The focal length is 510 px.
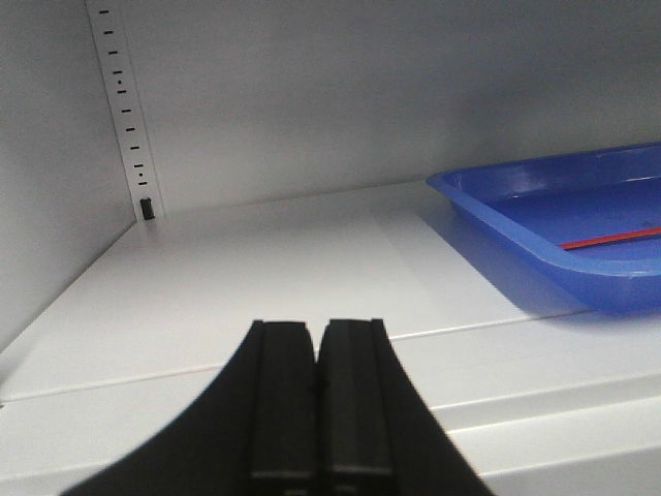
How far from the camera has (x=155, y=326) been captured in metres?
0.297

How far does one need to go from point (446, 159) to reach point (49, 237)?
0.415 m

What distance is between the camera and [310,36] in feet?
1.772

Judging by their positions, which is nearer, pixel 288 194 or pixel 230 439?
pixel 230 439

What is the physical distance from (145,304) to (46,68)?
214 mm

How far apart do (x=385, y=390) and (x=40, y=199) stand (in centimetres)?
34.2

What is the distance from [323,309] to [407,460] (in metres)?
0.213

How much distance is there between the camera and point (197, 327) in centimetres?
28.7

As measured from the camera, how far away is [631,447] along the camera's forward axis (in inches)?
6.57

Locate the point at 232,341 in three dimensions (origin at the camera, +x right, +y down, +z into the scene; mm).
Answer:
(-45, 60, 267)

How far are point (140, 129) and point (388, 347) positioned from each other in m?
0.499

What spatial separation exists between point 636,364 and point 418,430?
6.41 inches

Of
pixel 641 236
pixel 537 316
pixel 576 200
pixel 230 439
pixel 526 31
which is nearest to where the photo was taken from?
pixel 230 439

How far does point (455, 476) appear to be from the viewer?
0.239 ft

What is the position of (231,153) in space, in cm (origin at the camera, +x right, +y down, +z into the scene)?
(-9.6, -8.2, 56.4)

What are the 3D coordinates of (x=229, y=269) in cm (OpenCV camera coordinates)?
(-6.6, 3.1, 37.6)

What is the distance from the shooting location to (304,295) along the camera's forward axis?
0.313 meters

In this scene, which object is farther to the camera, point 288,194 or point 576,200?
point 288,194

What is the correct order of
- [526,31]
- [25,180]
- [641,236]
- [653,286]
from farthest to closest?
[526,31]
[25,180]
[641,236]
[653,286]

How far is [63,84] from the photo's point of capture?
0.430 meters

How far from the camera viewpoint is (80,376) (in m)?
0.250

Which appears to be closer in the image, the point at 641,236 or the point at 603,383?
the point at 603,383

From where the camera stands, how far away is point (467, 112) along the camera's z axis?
1.890 ft
